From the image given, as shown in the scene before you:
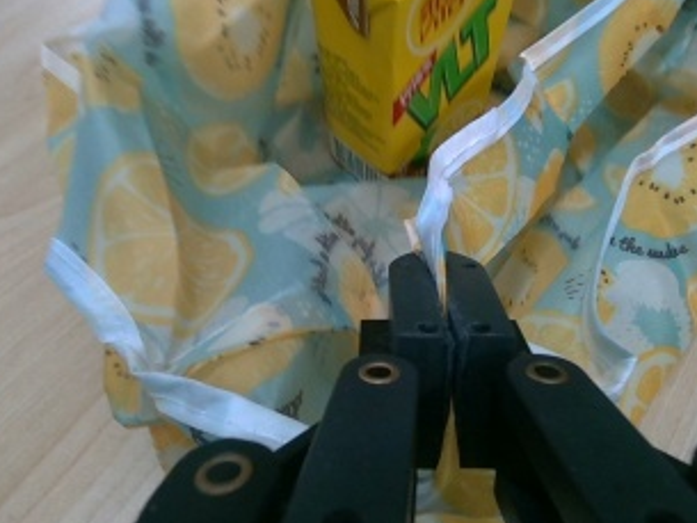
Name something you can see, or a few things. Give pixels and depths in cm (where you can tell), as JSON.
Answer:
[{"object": "cloth", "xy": [193, 240]}, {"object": "carton", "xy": [410, 69], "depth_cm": 16.6}]

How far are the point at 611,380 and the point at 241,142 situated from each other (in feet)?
0.532

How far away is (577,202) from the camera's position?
18.7cm

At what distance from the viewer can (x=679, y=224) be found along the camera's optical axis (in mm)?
170

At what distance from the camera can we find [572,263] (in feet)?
0.578

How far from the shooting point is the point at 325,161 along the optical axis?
0.776 ft

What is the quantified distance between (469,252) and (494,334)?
0.202 ft

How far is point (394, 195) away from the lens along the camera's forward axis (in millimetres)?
206

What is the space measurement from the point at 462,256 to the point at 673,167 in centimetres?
11.1

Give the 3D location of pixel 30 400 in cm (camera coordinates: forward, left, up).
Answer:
(20.0, 12.5, -5.5)

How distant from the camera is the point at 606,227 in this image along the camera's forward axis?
0.574ft

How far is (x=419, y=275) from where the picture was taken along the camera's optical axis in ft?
0.336

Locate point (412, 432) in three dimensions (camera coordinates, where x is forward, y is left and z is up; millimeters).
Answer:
(60, -8, -21)

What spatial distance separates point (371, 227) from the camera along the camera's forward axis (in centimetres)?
19.4

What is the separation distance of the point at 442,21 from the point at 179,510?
15.9 cm

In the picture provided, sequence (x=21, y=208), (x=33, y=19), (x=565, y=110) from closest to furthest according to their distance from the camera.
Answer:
(x=565, y=110) → (x=21, y=208) → (x=33, y=19)

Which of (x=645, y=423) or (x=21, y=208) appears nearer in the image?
(x=645, y=423)

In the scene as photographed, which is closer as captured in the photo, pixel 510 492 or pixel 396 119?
pixel 510 492
